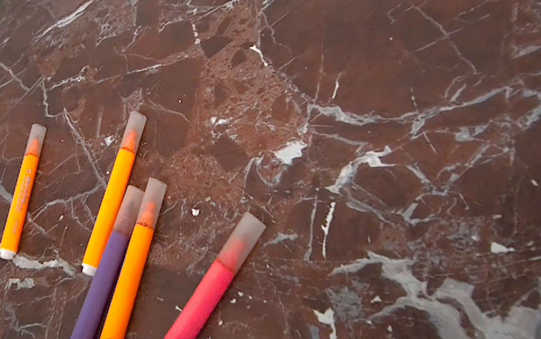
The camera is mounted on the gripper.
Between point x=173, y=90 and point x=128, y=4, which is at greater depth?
point x=128, y=4
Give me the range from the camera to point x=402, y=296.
around 25.6 centimeters
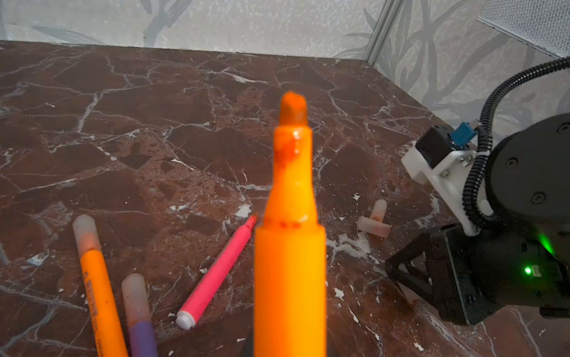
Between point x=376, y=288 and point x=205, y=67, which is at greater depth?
point x=205, y=67
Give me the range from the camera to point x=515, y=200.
around 15.6 centimeters
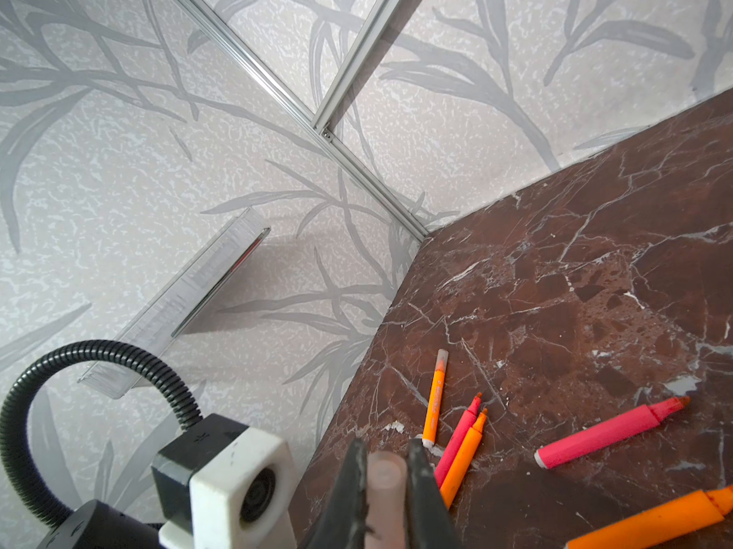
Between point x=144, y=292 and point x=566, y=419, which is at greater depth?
point x=144, y=292
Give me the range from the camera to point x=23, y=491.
around 17.9 centimeters
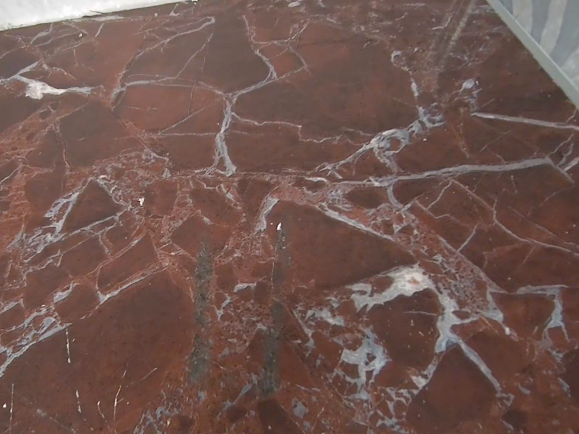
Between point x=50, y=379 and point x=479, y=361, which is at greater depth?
point x=479, y=361
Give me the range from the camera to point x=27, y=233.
around 23.7 centimeters
